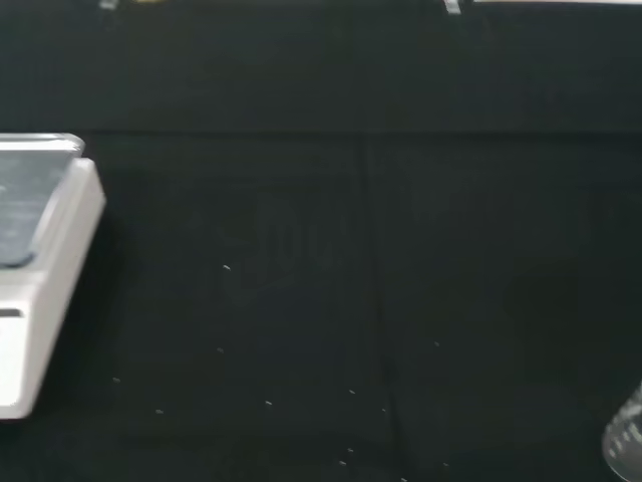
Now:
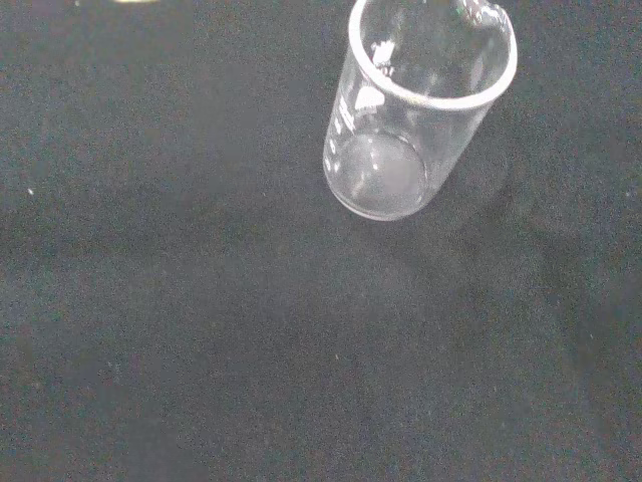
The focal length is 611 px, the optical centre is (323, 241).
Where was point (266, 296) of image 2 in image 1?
out of view
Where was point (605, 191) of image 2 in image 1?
out of view
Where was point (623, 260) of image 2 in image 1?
out of view
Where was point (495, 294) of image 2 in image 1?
out of view
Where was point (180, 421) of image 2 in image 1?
out of view
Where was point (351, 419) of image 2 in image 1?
out of view
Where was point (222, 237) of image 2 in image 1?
out of view
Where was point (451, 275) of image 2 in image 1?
out of view
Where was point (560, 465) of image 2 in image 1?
out of view
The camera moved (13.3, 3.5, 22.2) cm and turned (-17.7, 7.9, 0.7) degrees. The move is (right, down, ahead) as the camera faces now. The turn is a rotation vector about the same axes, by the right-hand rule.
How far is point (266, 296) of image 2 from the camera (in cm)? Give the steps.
In image 1: out of view, so can't triangulate
Estimated depth ≈ 23.4 cm
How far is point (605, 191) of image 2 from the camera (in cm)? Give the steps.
In image 1: out of view, so can't triangulate
Estimated depth ≈ 28.1 cm
